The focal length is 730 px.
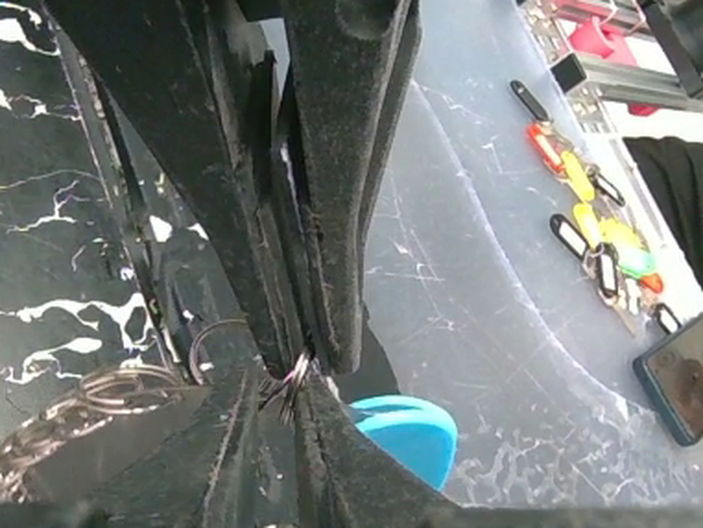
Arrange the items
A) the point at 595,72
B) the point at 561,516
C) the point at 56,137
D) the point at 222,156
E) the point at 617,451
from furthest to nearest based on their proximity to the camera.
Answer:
the point at 595,72 → the point at 617,451 → the point at 56,137 → the point at 222,156 → the point at 561,516

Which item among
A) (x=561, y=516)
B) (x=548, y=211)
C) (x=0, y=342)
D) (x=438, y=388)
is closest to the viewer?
(x=561, y=516)

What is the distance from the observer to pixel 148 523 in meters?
0.070

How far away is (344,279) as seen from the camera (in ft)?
0.435

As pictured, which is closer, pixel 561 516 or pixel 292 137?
pixel 561 516

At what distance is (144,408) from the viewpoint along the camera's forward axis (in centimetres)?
29.9

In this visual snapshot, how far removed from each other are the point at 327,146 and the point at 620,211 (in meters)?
0.636

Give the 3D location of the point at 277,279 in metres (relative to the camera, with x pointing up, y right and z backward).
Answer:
(-0.003, -0.014, -0.137)

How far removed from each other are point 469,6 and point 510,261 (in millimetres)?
278

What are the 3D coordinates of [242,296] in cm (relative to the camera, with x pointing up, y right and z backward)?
(-0.6, -2.0, -13.5)

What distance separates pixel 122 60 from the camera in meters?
0.101

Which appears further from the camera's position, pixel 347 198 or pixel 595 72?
pixel 595 72

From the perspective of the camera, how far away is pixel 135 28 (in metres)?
0.097

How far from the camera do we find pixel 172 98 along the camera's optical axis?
0.347 ft

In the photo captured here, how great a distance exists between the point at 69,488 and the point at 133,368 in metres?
0.060

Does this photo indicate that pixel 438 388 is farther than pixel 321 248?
Yes

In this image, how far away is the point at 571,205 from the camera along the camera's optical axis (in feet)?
2.119

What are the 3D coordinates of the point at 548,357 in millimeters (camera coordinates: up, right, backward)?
(-66, 139, -525)

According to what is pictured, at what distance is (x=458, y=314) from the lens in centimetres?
47.7

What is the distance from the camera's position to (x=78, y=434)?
0.274 m

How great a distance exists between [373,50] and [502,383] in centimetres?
40.2

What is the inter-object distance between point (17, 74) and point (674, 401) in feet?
1.725

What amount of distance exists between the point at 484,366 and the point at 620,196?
31.9cm
